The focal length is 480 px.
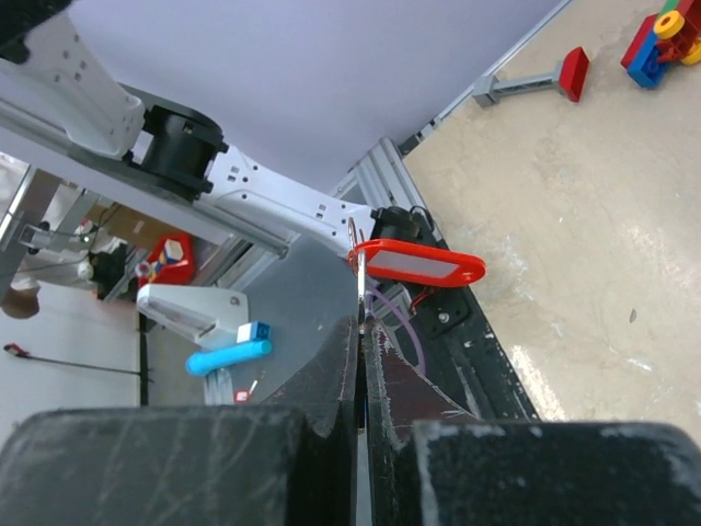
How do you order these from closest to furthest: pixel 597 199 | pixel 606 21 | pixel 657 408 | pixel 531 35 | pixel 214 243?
pixel 657 408
pixel 597 199
pixel 606 21
pixel 531 35
pixel 214 243

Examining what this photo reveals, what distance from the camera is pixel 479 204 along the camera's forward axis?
67.4 cm

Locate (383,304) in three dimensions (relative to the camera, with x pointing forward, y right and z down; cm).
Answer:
(71.2, 5.1, 6.2)

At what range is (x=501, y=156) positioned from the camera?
2.217 feet

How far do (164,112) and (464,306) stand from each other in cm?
41.9

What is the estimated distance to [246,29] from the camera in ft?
2.218

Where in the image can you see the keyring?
(359, 270)

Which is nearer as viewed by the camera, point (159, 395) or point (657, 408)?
point (657, 408)

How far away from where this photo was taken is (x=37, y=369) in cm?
241.8

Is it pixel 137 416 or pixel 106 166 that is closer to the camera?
pixel 137 416

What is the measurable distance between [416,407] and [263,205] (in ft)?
1.526

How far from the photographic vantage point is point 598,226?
54.2 centimetres

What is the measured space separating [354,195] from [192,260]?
56.0 cm

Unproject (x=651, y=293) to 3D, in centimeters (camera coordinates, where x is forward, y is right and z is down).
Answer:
(47.9, 31.3, 3.1)

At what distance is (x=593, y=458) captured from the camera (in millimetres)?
31

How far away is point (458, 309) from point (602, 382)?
19.7cm

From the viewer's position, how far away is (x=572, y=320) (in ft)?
1.726

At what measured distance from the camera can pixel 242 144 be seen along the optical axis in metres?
0.815
